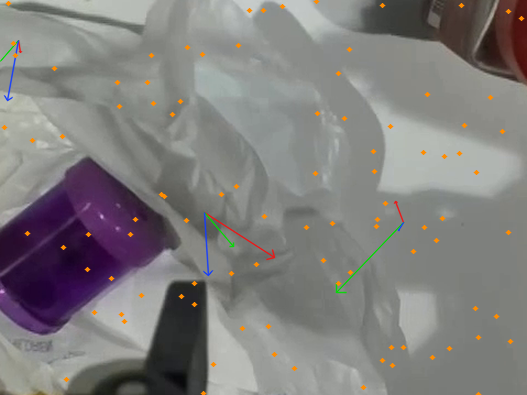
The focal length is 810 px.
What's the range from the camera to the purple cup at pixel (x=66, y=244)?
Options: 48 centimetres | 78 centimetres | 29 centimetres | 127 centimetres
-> 29 centimetres
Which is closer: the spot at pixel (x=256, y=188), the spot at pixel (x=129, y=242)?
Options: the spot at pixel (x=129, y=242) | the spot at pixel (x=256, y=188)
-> the spot at pixel (x=256, y=188)
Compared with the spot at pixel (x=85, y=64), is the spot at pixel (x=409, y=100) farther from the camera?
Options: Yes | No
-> Yes
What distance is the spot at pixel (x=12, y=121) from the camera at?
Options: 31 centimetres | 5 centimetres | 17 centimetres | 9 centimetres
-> 31 centimetres
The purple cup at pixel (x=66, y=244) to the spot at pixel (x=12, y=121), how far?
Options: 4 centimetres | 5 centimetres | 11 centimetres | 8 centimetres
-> 5 centimetres
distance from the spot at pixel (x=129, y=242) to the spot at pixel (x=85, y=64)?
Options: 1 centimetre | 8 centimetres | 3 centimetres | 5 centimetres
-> 8 centimetres
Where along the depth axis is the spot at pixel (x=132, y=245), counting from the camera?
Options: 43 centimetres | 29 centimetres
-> 29 centimetres
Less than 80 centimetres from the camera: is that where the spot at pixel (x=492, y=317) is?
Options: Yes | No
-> Yes
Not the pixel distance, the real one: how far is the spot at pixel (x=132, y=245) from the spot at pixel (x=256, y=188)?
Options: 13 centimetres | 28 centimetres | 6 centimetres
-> 6 centimetres
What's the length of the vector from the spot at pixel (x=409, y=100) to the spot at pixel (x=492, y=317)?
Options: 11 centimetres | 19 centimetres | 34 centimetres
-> 11 centimetres
